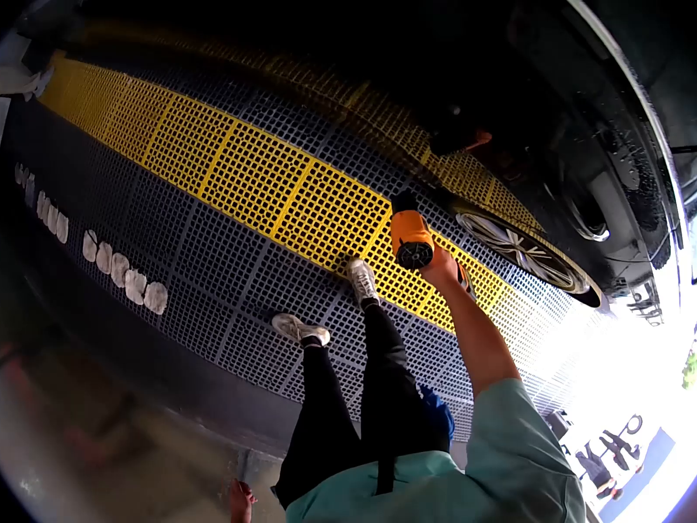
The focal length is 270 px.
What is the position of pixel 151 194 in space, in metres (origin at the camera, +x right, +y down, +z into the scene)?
(-1.000, -0.336, 1.052)

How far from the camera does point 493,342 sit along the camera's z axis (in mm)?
379

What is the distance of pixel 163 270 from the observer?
1149 millimetres

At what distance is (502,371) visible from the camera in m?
0.34

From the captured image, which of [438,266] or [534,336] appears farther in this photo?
[534,336]

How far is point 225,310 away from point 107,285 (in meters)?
0.89

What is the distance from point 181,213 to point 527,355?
2.47 metres

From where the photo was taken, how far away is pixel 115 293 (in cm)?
114.3

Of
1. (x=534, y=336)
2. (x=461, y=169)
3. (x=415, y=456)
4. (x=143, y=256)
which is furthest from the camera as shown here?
(x=534, y=336)

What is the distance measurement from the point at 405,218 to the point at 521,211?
12.28 inches

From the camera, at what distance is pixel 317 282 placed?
1241 mm

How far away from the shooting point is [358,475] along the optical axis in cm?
40.3

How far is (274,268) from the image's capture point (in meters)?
1.20

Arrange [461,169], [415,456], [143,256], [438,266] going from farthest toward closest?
[143,256], [461,169], [438,266], [415,456]

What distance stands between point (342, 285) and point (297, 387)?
68.7cm

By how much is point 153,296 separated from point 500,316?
6.704 feet

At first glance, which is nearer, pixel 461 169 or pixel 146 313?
pixel 461 169

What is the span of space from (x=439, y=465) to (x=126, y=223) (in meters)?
1.64

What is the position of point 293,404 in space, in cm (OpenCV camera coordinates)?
(-32.0, 84.1, 139.0)

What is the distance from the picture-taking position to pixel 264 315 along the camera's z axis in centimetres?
126.2

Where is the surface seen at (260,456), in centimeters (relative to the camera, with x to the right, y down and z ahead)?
(-42.5, 95.0, 99.4)

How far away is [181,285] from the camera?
117.9 cm

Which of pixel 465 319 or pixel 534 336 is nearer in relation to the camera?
pixel 465 319
